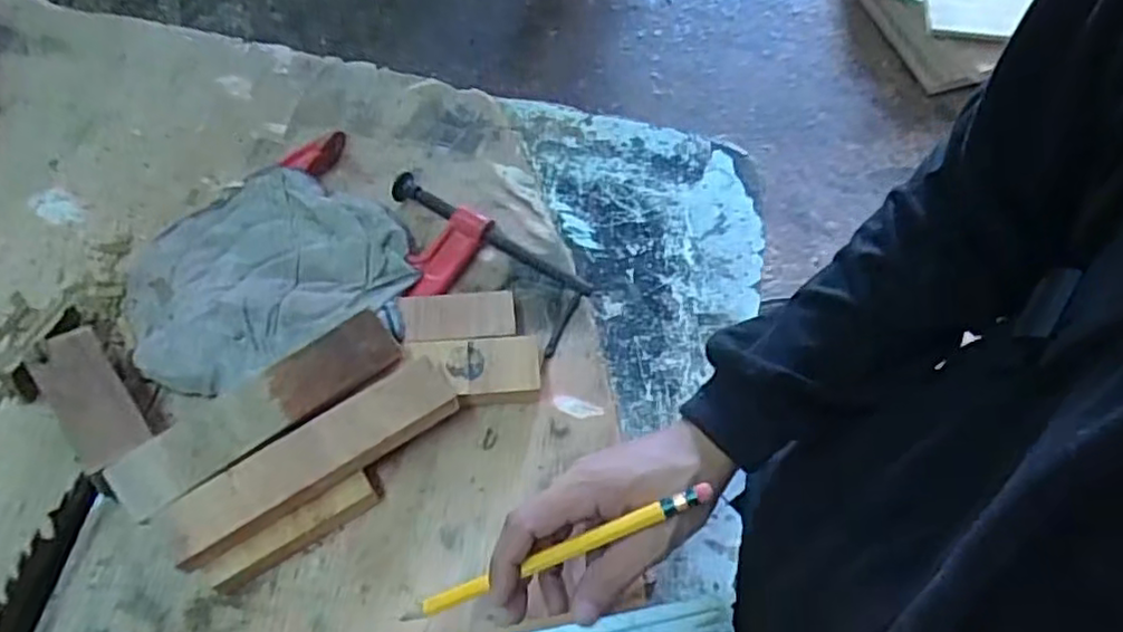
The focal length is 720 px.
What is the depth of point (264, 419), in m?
0.424
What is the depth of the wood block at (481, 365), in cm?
48.3
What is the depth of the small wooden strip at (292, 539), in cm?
42.8
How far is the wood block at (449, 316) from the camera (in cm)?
49.9
